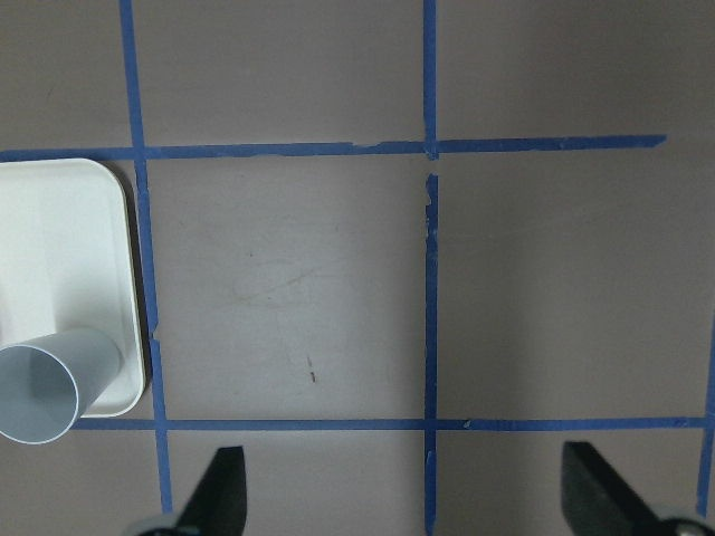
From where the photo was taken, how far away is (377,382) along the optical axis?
0.457 meters

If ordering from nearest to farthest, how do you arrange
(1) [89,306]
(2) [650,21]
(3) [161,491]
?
(2) [650,21], (1) [89,306], (3) [161,491]

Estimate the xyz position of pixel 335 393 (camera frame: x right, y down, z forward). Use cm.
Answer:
(-2.7, 11.2, 46.0)

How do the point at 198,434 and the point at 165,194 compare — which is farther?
the point at 198,434

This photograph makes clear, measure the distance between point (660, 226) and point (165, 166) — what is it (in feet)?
1.326

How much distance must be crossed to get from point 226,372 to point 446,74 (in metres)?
0.310

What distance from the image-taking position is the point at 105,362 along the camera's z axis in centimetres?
42.9

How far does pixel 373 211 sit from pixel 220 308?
0.510 feet

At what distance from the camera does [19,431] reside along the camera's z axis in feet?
1.276

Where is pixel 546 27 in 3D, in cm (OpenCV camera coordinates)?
(13.6, -18.1, 39.5)

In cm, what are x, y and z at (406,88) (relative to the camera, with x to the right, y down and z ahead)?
(3.1, -13.9, 40.7)

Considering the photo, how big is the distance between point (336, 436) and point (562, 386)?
0.664 ft

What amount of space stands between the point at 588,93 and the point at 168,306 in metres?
0.384

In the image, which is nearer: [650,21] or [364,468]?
[650,21]

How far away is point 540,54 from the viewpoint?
0.399 metres

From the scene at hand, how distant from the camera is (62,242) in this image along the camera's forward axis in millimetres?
438

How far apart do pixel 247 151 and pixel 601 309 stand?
32.0 cm

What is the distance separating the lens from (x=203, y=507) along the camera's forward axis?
0.110 m

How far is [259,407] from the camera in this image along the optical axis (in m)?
0.465

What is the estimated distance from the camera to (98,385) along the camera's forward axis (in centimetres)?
41.2

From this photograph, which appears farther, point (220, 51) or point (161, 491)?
point (161, 491)

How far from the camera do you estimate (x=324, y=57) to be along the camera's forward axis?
1.327 ft

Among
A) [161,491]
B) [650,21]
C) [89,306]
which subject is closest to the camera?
[650,21]
